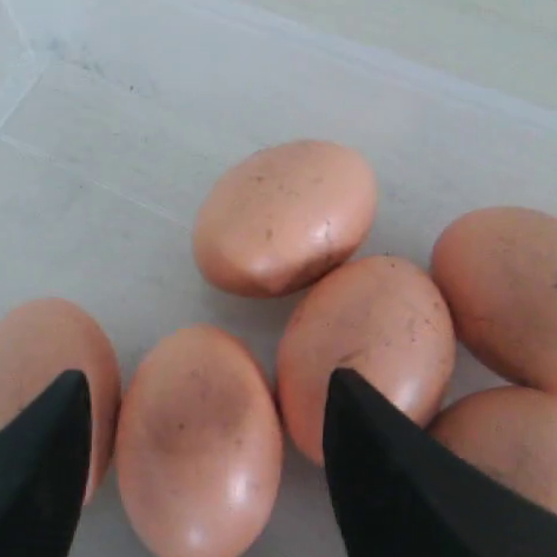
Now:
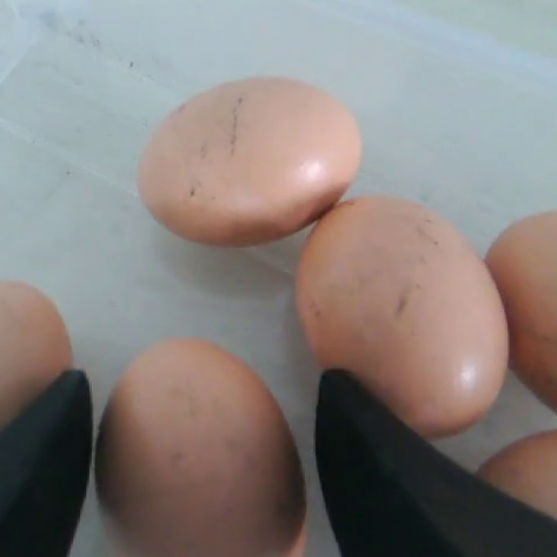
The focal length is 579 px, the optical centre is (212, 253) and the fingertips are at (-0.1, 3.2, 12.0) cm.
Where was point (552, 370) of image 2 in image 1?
[490, 343]
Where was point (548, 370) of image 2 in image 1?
[486, 343]
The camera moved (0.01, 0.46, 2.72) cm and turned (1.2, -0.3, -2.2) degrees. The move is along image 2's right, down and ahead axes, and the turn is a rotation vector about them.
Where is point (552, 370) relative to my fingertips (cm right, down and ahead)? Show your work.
In image 1: (490, 343)
Lens distortion: small
Without the rotation = (490, 343) rotated by (-1.2, 0.3, 2.2) degrees = (491, 366)
Parallax in x = 491 - 552 = -61 px
Pixels from centre = 491 - 212 = 279 px
Depth = (focal length * move right - pixels from centre * move ahead) / parallax = (579 * 0.01 - 279 * 2.72) / (-61) = (5.79 - 758.88) / (-61) = -753.09 / (-61) = 12.3 cm
Right of the camera = (x - centre x) * depth / focal length = (552 - 212) * 12.3 / 579 = 7.2 cm
Down from the camera = (y - centre y) * depth / focal length = (370 - 253) * 12.3 / 579 = 2.5 cm
Offset = (right, down, depth) - fingertips = (7.2, 2.5, 12.3) - (-0.1, 3.2, 12.0) = (7.3, -0.7, 0.3) cm
Between the fingers? no
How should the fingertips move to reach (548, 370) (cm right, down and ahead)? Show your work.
In image 1: (486, 343)
Lens distortion: small
Without the rotation = (486, 343) rotated by (-1.2, 0.3, 2.2) degrees = (487, 366)
Parallax in x = 487 - 548 = -61 px
Pixels from centre = 487 - 212 = 275 px
Depth = (focal length * move right - pixels from centre * move ahead) / parallax = (579 * 0.01 - 275 * 2.72) / (-61) = (5.79 - 748) / (-61) = -742.21 / (-61) = 12.2 cm
Right of the camera = (x - centre x) * depth / focal length = (548 - 212) * 12.2 / 579 = 7.1 cm
Down from the camera = (y - centre y) * depth / focal length = (370 - 253) * 12.2 / 579 = 2.5 cm
Offset = (right, down, depth) - fingertips = (7.1, 2.5, 12.2) - (-0.1, 3.2, 12.0) = (7.2, -0.7, 0.2) cm
Between the fingers? no
